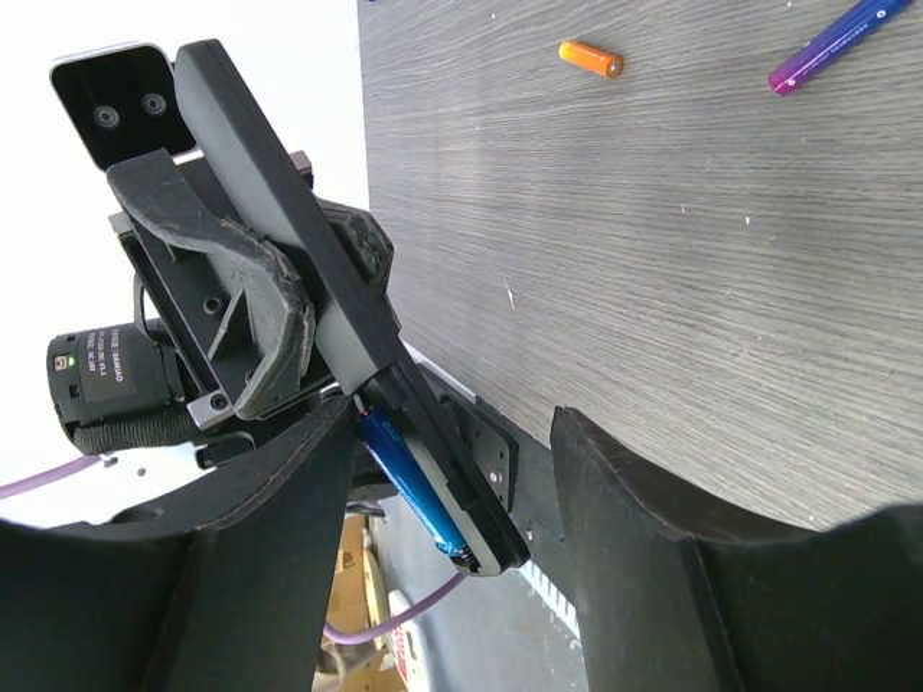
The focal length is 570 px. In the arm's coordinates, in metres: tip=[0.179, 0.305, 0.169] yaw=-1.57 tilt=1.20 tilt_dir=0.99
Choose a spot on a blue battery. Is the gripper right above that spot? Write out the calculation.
Blue battery: pixel (380, 433)
Where the gripper would land: (453, 413)
Gap right in the image ≈ -0.002 m
Gap up in the image ≈ -0.003 m
Image right, in the arm's axes = (cos(yaw), sin(yaw)) = (cos(-1.57), sin(-1.57)) = (0.001, -1.000)
Image up, in the arm's axes = (-sin(yaw), cos(yaw)) = (1.000, 0.001)
Move = gap right * image right + gap up * image up = -0.002 * (0.001, -1.000) + (-0.003) * (1.000, 0.001) = (-0.003, 0.002) m
New position = tip + move = (0.179, 0.305) + (-0.003, 0.002) = (0.176, 0.307) m
Length of the move = sqrt((-0.003)^2 + 0.002^2) = 0.004 m
Lined up (within 0.02 m)? 0.004 < 0.02, so yes
